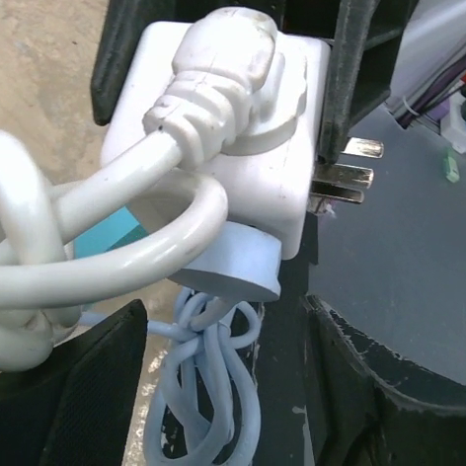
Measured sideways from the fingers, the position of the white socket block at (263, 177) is 1.1 cm to the right.
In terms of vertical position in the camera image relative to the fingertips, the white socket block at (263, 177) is further up.
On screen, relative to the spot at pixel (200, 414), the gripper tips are higher.
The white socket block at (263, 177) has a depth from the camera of 10.3 cm.
